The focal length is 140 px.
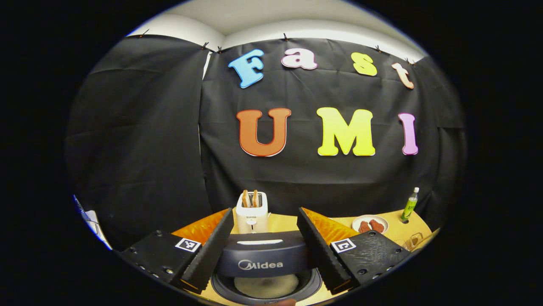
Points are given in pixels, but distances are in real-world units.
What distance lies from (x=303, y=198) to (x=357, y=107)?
681mm

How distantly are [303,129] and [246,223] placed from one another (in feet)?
1.93

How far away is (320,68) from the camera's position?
640 mm

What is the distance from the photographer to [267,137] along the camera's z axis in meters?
0.76

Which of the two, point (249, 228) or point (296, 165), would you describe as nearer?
point (249, 228)

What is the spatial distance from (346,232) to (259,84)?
87.8cm

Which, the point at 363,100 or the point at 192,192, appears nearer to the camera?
the point at 363,100

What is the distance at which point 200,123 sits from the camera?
2.524 ft

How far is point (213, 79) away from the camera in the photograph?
763 mm

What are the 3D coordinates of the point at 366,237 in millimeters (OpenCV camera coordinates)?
(70, 70, 61)

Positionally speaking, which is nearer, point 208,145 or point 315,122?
point 315,122

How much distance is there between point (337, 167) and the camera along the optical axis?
2.215 ft

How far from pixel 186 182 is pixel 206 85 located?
746mm

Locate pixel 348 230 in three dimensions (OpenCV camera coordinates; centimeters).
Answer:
(6.9, 7.7, 8.8)

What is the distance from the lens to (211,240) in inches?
3.11

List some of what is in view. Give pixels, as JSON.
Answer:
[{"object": "lid", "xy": [263, 255]}]

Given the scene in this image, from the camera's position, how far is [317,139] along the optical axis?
0.70 metres

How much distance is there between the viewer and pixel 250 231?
17.09 inches
